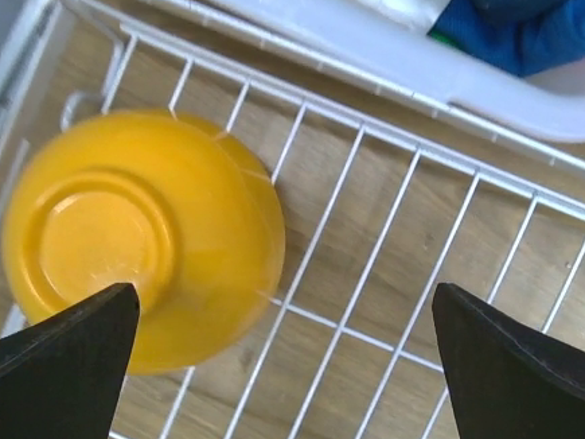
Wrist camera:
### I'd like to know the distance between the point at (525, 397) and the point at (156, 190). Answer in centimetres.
approximately 12.7 cm

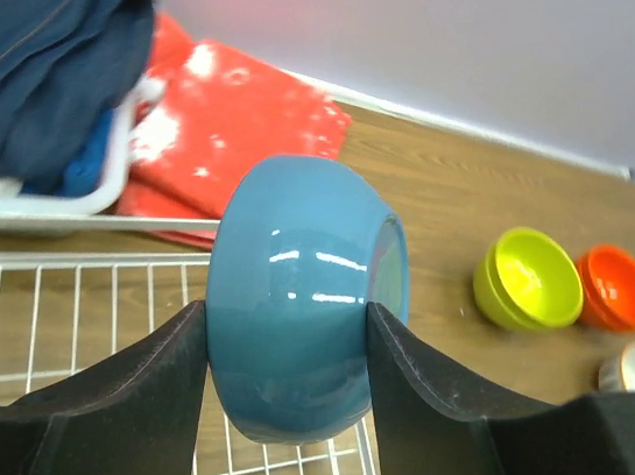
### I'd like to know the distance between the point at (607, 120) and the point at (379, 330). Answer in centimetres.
approximately 81.6 cm

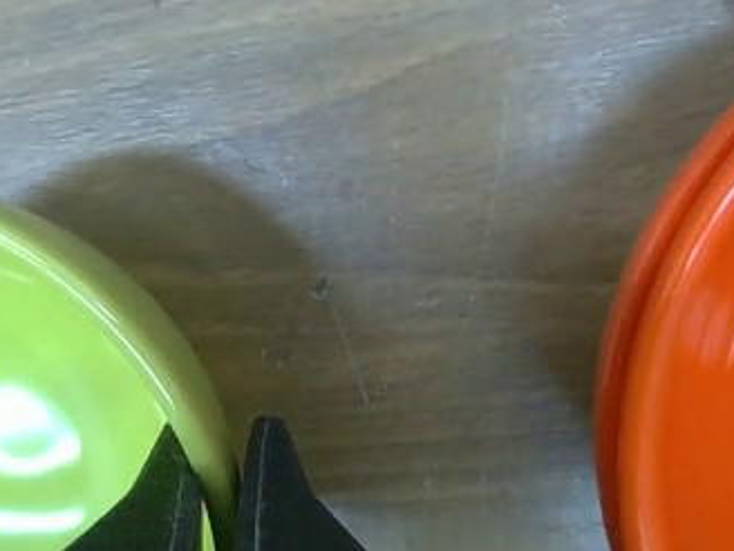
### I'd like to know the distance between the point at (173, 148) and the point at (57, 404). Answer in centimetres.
approximately 5.4 cm

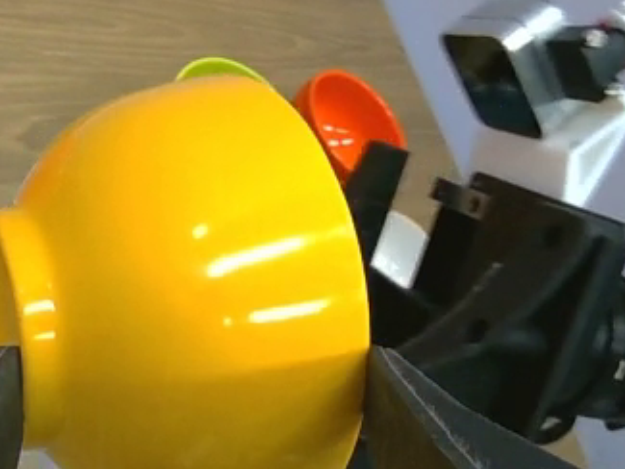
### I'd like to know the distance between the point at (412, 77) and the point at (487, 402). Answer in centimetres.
approximately 72.7 cm

